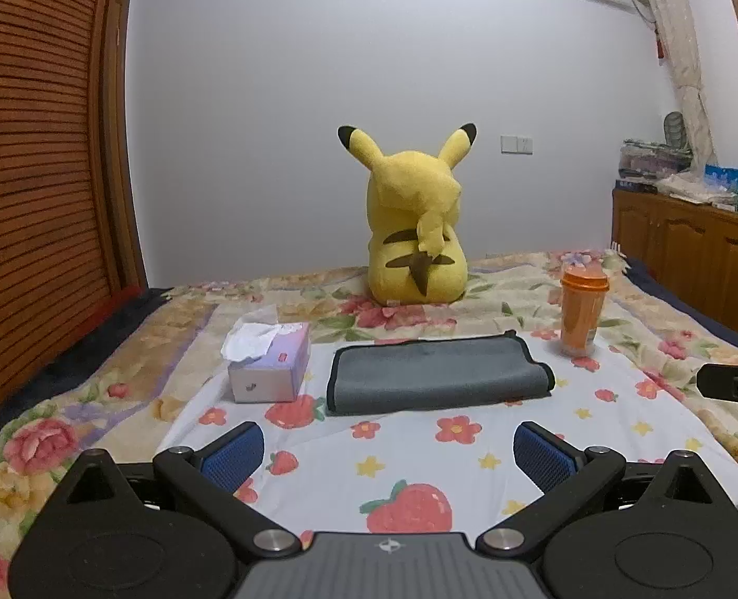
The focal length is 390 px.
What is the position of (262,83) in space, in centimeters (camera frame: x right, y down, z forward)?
(-52.5, -105.9, 163.5)

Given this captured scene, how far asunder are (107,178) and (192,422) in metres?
0.755

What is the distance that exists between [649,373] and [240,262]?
1825 millimetres

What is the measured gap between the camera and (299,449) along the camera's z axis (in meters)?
0.413

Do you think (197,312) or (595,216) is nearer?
(197,312)

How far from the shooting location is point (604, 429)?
0.388 meters

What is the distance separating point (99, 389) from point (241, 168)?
147.7 cm

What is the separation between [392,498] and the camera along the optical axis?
0.334 metres

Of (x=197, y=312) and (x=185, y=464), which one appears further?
(x=197, y=312)

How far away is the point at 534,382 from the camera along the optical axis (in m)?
0.473

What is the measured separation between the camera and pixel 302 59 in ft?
5.272

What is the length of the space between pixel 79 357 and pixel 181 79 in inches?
64.25

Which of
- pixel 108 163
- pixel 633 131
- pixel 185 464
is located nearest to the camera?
pixel 185 464

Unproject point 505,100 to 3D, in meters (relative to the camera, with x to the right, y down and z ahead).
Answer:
(0.661, -1.018, 1.683)

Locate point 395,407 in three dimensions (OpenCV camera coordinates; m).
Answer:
(0.033, 0.135, 0.474)

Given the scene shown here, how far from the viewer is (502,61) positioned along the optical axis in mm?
1616

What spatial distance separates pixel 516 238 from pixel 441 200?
1264mm

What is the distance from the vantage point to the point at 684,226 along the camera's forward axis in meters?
1.261

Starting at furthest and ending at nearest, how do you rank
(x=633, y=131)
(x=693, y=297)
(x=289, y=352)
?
(x=633, y=131) > (x=693, y=297) > (x=289, y=352)

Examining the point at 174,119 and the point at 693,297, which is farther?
the point at 174,119

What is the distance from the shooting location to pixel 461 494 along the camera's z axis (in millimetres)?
329

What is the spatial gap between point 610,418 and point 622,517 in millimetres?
449

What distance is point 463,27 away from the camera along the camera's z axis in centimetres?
156.2
